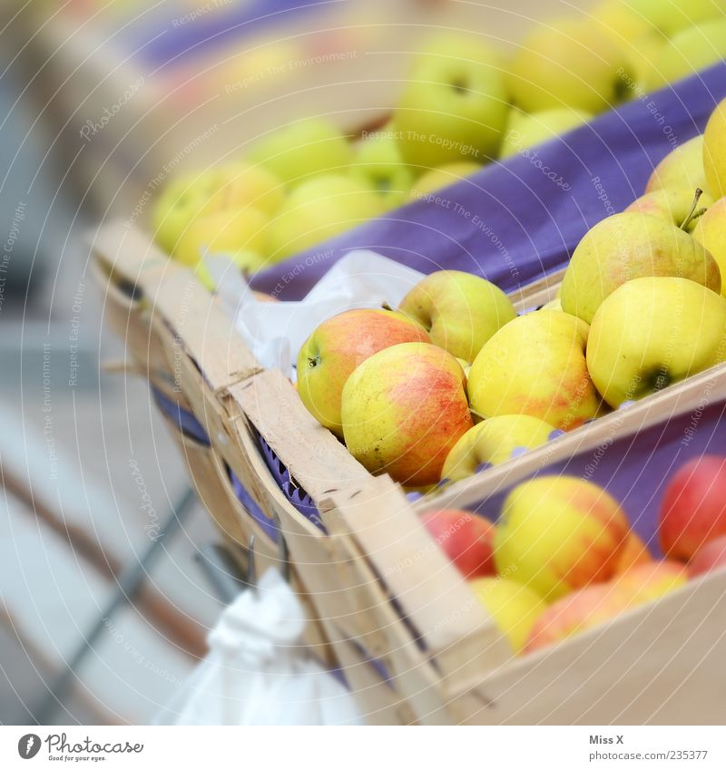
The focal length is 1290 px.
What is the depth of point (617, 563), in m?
0.601
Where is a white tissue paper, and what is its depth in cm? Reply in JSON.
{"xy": [318, 304], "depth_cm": 84.0}
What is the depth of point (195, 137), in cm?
79.7
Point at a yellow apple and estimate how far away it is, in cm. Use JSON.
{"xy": [631, 260], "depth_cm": 69.6}
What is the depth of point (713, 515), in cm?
60.1
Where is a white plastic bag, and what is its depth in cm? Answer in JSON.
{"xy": [260, 669], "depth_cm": 67.2}
